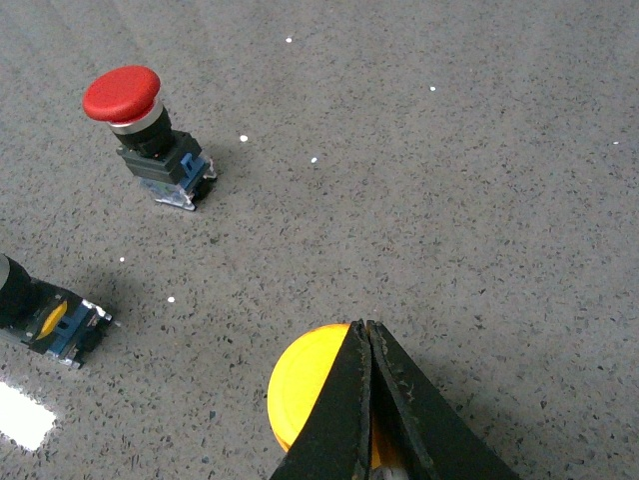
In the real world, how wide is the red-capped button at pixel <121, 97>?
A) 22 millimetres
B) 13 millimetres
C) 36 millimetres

C

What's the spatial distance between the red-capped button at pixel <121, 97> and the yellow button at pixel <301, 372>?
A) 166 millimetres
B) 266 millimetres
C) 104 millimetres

A

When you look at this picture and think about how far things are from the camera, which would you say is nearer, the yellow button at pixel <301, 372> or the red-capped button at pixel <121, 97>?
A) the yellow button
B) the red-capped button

A

